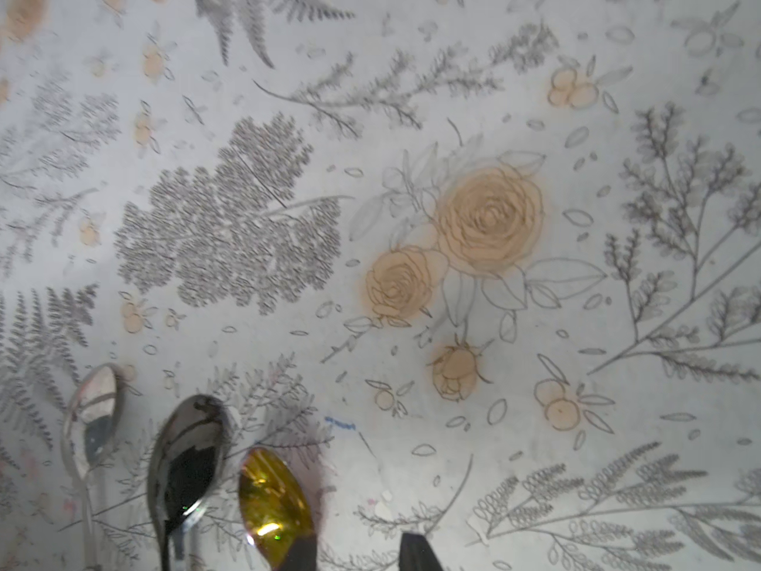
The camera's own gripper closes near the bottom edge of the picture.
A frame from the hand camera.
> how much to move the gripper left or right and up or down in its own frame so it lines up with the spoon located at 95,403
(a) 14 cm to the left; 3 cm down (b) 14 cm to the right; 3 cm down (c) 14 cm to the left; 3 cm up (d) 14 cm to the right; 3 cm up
a
